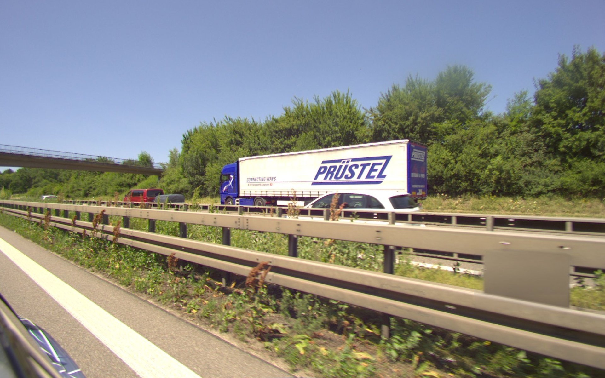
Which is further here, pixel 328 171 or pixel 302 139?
pixel 302 139

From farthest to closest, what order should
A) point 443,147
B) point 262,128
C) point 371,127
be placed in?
point 262,128
point 371,127
point 443,147

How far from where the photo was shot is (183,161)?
47.5 m

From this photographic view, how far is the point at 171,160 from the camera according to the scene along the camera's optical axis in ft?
186

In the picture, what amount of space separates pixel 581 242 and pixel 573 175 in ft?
77.4

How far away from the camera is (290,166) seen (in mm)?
21146

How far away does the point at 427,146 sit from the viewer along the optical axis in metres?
15.2

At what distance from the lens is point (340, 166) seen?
18.6 metres

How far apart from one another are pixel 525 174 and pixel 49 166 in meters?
59.3

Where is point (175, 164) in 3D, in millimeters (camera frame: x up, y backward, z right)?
(4066, -56750, -22017)

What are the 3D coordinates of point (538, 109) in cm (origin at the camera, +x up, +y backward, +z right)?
(526, -2170, 1660)

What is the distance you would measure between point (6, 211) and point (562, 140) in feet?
112

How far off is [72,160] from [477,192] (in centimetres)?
5784

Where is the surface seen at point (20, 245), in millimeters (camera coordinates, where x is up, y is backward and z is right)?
(-1661, -9317, -8223)

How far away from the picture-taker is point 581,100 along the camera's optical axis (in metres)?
21.2

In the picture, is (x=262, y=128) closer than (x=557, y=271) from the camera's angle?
No

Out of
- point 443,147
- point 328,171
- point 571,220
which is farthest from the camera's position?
point 328,171

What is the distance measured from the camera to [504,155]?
74.1 feet

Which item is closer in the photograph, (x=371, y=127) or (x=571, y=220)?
(x=571, y=220)

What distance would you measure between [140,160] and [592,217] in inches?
3018

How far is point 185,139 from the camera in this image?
5346cm

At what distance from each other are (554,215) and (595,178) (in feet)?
69.5

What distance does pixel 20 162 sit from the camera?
147 ft
